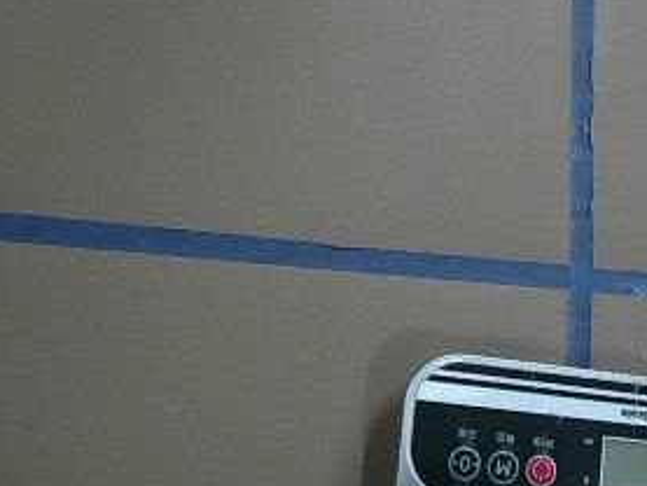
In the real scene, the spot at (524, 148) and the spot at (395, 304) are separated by 82 millimeters, point to point.
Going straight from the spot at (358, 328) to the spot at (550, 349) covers 76 millimeters.
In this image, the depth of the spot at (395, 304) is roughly 405 millimeters.
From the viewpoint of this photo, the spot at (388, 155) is 414 millimeters away.
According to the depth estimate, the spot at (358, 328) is 401 millimeters from the camera.
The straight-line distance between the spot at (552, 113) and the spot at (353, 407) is 142 millimeters.
